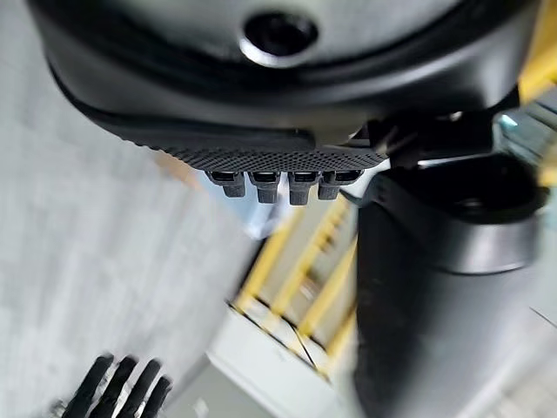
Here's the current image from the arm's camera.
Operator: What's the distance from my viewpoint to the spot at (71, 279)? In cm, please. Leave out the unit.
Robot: 106.1
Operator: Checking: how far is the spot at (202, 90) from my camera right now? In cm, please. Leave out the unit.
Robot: 5.5
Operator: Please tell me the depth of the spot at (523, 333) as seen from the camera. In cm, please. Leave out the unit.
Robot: 11.9
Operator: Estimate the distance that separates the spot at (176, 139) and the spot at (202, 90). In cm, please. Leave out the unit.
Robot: 2.0
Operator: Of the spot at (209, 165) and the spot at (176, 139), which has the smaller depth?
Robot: spot at (176, 139)
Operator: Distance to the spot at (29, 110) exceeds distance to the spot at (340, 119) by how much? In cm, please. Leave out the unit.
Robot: 56.1
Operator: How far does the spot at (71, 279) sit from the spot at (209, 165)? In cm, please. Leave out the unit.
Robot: 129.8
